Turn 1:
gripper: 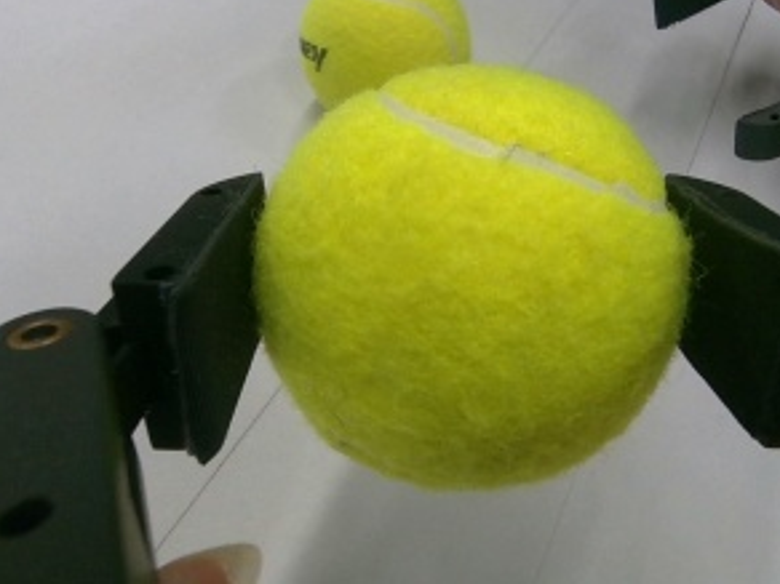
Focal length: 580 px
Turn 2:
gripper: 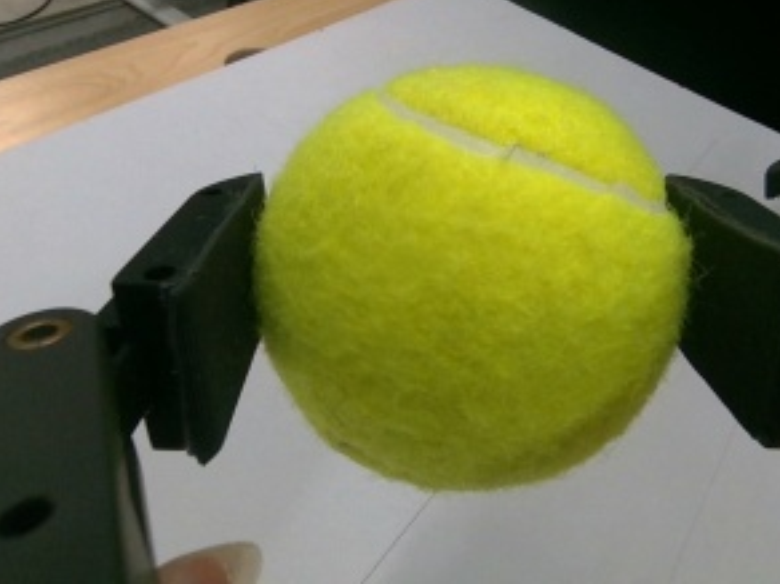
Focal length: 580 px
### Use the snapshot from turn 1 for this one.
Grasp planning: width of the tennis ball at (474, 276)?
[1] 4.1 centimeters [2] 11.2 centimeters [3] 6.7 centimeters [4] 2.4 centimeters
[3] 6.7 centimeters

